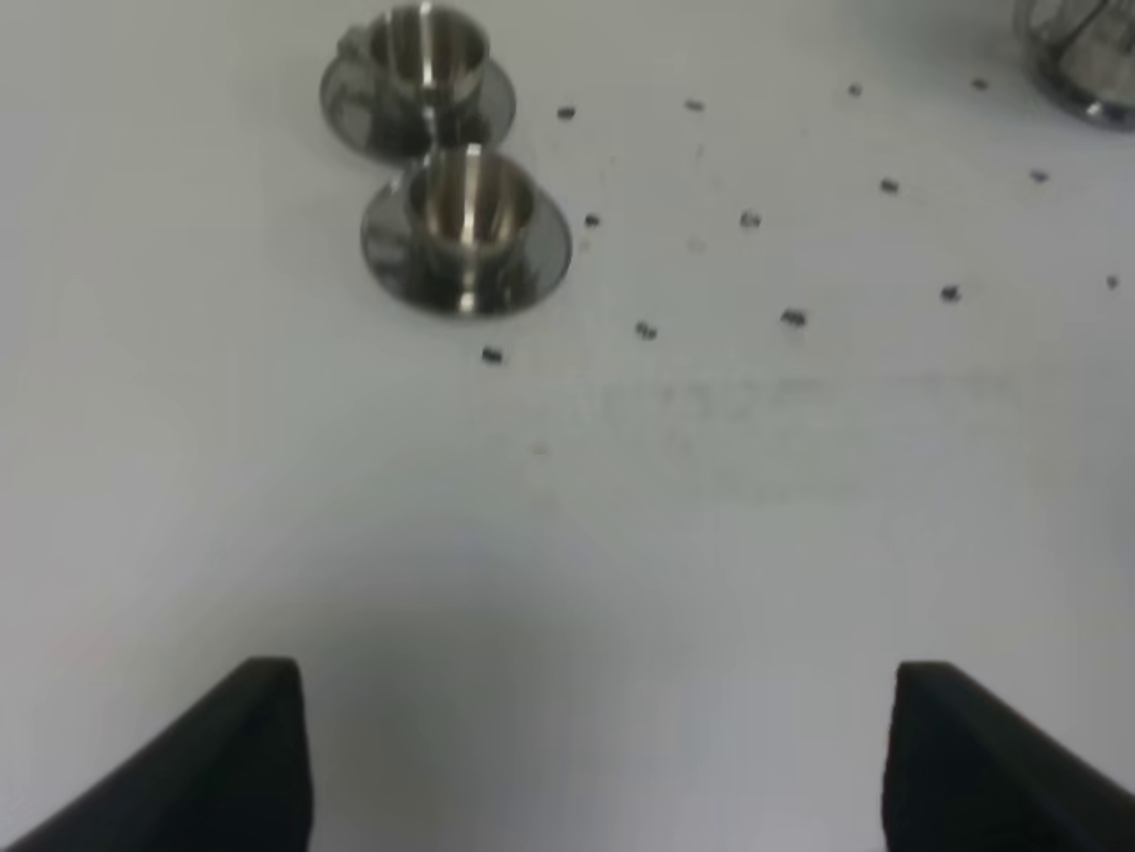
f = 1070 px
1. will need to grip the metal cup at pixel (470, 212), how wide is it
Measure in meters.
0.050m.
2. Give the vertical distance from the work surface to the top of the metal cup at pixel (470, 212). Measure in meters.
0.038m.
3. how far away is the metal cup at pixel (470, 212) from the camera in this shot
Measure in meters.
0.481m.
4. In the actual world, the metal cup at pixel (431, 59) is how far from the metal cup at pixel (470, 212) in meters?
0.096m.
